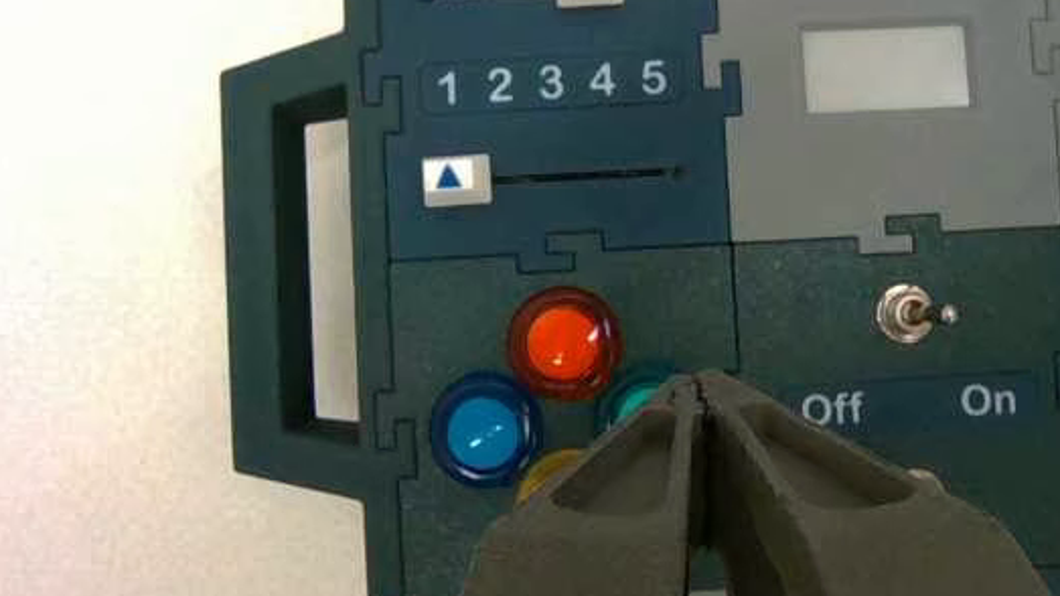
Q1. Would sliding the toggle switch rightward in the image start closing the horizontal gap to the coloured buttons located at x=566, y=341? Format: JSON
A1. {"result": "no"}

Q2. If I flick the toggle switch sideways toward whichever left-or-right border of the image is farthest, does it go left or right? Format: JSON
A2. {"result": "left"}

